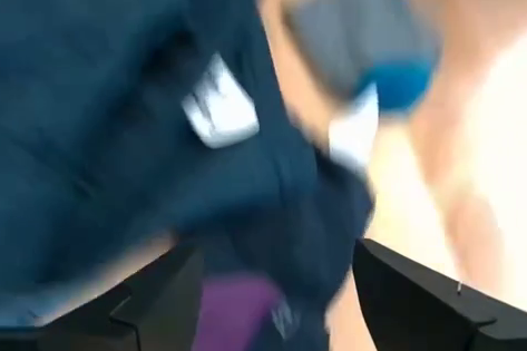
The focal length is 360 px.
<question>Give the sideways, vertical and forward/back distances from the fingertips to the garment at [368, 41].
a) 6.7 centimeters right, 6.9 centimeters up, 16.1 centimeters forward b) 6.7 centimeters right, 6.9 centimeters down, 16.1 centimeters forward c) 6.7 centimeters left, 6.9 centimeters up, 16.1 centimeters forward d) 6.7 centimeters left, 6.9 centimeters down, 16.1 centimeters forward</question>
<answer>a) 6.7 centimeters right, 6.9 centimeters up, 16.1 centimeters forward</answer>
